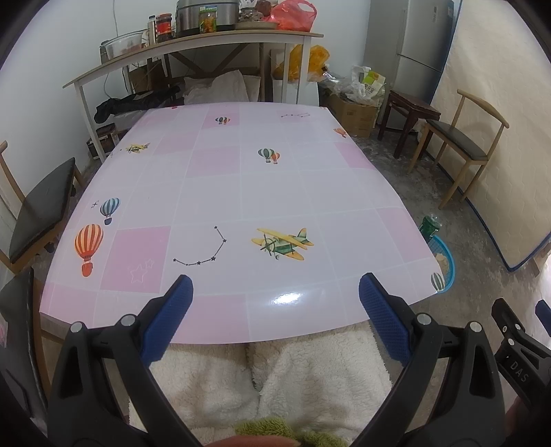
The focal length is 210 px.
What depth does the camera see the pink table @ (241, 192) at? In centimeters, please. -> Maybe 30.3 cm.
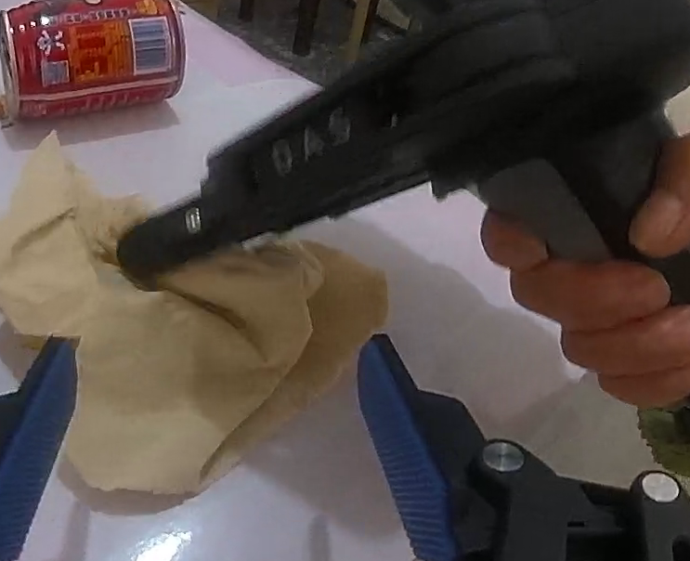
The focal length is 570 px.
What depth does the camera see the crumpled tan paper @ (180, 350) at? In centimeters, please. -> Maybe 16.7 cm.
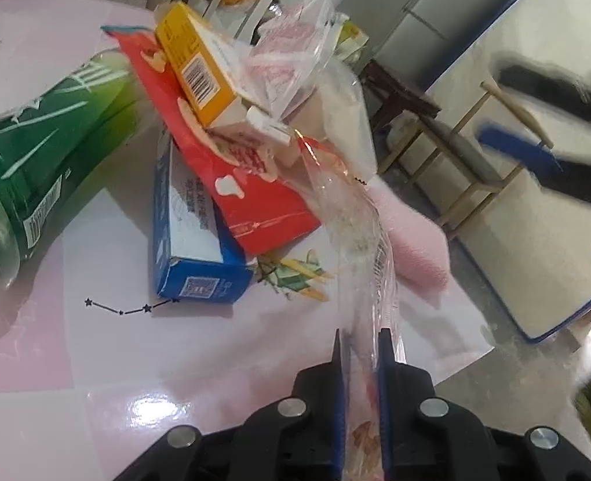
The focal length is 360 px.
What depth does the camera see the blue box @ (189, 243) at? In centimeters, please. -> Maybe 16.2 cm.
